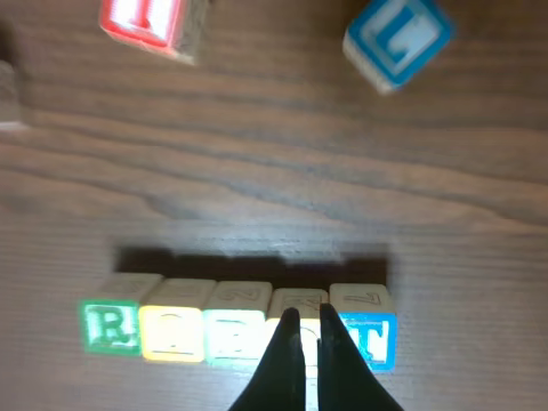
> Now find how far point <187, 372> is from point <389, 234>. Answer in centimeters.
14.3 cm.
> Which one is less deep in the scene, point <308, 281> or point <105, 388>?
Point <308, 281>.
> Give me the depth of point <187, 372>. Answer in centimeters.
22.2 cm.
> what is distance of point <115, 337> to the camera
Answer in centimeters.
18.5 cm.
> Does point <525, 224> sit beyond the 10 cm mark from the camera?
Yes.
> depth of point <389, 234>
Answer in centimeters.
18.6 cm.
